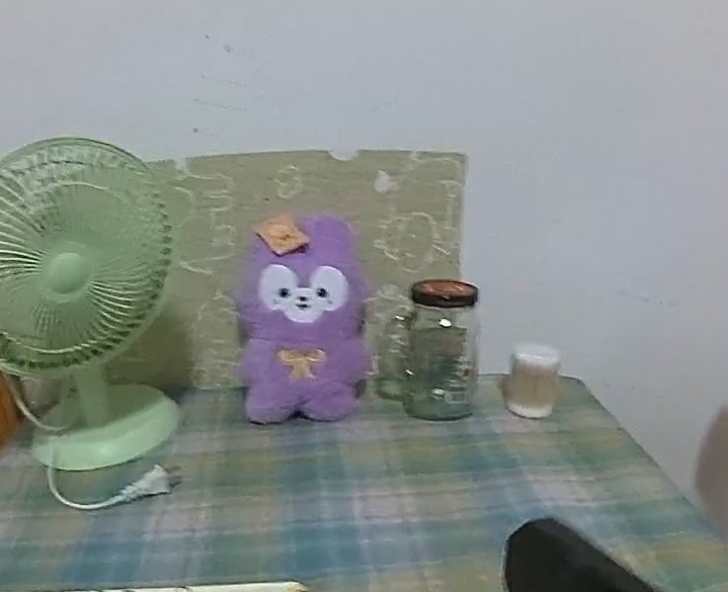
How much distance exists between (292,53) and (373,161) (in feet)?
0.517

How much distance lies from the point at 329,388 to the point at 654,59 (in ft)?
1.934

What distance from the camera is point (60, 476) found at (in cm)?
53.6

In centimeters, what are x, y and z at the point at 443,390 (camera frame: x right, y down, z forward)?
(8.5, 10.1, 64.6)

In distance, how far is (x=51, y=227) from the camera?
46.5 centimetres

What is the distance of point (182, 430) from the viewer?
631mm

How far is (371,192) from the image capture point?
704 mm

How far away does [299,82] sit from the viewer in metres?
0.660

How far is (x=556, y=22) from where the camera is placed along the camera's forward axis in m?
0.669

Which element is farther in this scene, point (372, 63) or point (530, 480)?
point (372, 63)

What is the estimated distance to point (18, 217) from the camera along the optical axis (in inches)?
17.72

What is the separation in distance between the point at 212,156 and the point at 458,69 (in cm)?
29.4

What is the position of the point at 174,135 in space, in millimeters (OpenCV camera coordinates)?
(-210, -192, 657)

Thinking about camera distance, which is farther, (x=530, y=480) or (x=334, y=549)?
(x=530, y=480)

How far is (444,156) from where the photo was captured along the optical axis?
0.702m

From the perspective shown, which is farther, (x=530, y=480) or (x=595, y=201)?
(x=595, y=201)

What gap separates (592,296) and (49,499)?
2.237 ft
